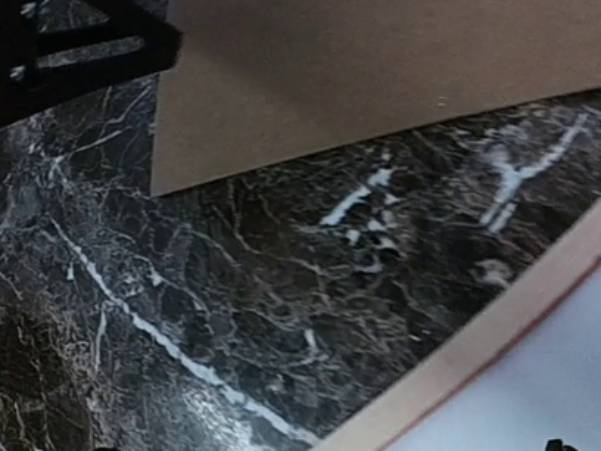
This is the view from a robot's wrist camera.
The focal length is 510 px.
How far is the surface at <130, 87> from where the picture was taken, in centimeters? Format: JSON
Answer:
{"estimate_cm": 31.7}
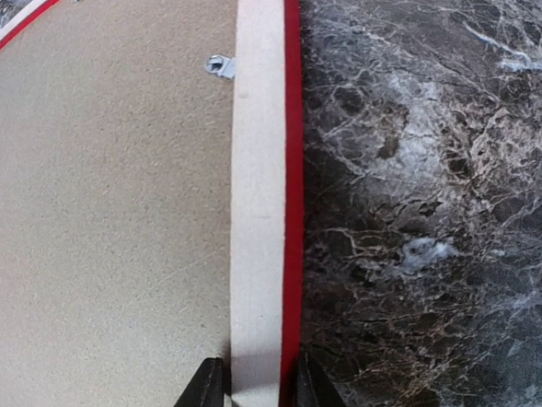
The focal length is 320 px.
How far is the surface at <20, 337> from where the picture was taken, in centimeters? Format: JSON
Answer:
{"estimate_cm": 14.2}
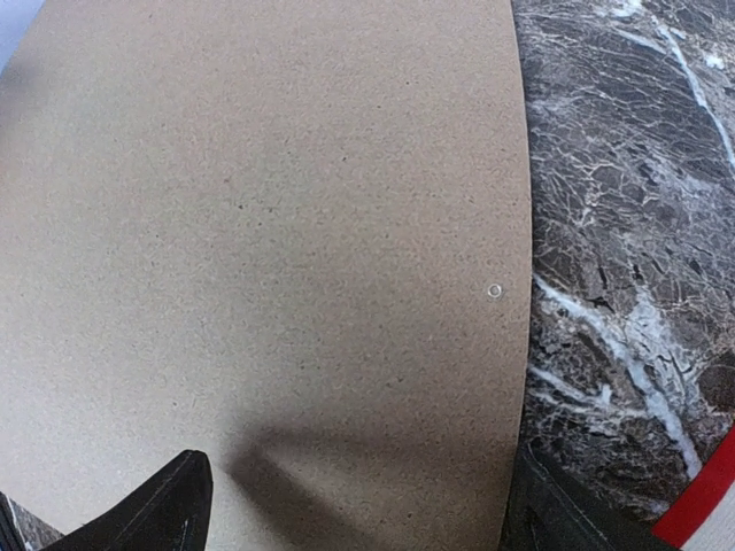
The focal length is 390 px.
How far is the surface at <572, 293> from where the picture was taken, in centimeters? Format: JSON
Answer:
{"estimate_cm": 10.1}
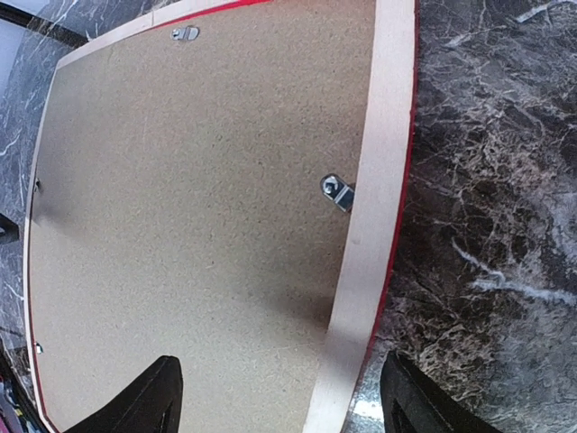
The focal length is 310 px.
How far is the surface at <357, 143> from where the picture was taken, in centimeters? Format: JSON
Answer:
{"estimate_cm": 11.1}
